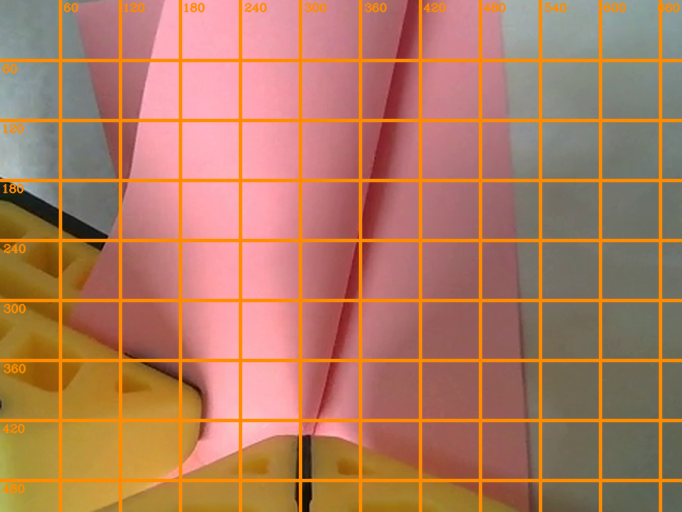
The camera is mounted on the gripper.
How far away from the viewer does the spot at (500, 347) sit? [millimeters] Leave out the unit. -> 77
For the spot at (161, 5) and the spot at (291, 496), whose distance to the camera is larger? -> spot at (161, 5)
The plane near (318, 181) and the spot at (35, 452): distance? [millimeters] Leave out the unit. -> 58
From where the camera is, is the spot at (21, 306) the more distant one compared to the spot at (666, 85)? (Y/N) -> Y
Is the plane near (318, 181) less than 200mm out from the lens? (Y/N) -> Y
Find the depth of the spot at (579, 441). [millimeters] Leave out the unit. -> 73
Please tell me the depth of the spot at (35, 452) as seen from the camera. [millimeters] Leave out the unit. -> 83
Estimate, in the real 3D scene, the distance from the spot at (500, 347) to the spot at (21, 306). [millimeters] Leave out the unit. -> 79
